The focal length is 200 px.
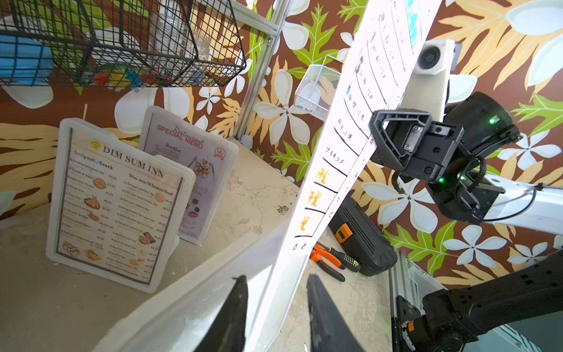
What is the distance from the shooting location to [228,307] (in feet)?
0.236

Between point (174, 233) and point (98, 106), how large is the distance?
272 mm

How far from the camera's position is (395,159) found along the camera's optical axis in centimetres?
21.8

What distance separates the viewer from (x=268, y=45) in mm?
676

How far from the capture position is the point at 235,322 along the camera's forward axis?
0.068m

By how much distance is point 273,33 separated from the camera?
2.095 ft

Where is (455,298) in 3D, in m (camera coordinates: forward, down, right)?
(0.412, 0.245, 0.368)

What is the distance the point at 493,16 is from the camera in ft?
1.476

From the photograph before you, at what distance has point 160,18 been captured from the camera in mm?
350

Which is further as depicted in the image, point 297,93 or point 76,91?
point 297,93

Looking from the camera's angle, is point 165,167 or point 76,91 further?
point 76,91

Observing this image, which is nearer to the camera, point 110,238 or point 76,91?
point 110,238

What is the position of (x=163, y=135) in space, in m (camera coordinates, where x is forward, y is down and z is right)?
(0.352, -0.064, -0.208)

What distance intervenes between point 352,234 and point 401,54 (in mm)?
513

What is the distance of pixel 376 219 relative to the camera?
0.739 m

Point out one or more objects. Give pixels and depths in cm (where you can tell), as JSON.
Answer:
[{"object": "DIM SUM INN menu", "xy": [119, 207], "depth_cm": 27.7}, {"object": "SPECIAL MENU sheet", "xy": [200, 173]}]

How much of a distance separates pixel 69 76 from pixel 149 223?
18.4 cm

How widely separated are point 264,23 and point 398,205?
69.6cm
